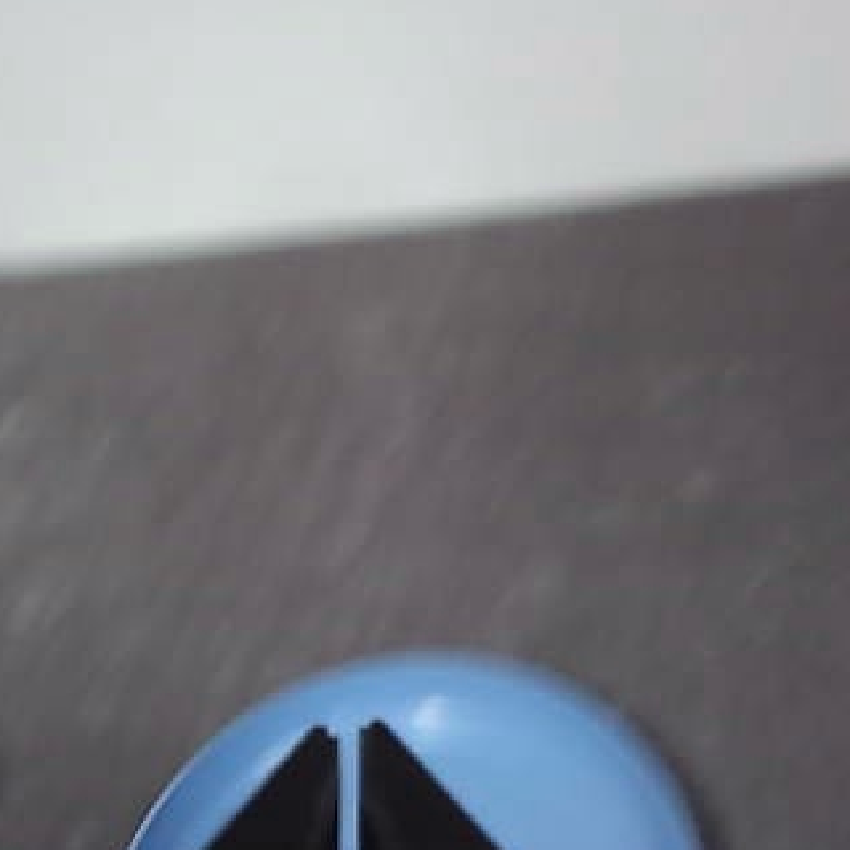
pre-approach end effector alignment for the blue plate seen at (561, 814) ... right 3.1 in; down 7.7 in
jaw tips to the blue plate forward along the gripper's pointing direction ... 9.9 in
